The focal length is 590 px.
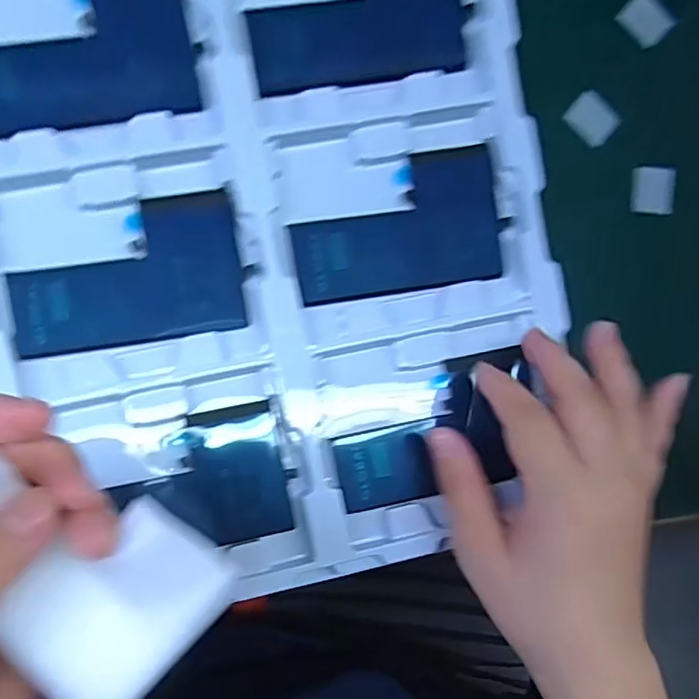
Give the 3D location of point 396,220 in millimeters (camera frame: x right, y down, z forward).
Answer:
(19, -58, 325)

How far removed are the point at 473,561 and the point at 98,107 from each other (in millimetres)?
271

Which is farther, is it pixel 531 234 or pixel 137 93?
pixel 531 234

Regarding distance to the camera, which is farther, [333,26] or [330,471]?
[333,26]

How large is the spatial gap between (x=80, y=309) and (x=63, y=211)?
0.044m

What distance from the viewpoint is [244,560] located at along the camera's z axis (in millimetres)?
271

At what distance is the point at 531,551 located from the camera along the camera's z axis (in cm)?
25.1

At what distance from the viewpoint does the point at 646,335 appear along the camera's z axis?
427 mm

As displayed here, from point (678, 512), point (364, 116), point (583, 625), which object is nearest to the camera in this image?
point (583, 625)

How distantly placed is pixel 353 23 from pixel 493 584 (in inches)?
10.84

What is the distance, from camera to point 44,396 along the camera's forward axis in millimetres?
254

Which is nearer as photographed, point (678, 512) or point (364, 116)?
point (364, 116)

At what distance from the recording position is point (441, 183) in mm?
334

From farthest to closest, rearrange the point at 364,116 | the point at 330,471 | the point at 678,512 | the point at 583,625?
the point at 678,512 → the point at 364,116 → the point at 330,471 → the point at 583,625

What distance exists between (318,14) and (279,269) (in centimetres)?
12.6

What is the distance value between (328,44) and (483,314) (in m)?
0.149

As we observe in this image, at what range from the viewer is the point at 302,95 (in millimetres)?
319

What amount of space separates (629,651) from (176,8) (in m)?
0.358

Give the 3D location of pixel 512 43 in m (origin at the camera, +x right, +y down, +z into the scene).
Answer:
(0.074, -0.139, 0.347)

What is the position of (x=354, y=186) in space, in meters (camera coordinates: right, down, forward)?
(-0.002, -0.074, 0.320)

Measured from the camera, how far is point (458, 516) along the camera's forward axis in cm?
27.3

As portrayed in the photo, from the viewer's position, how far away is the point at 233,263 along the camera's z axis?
0.299 m

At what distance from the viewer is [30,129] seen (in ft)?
0.925
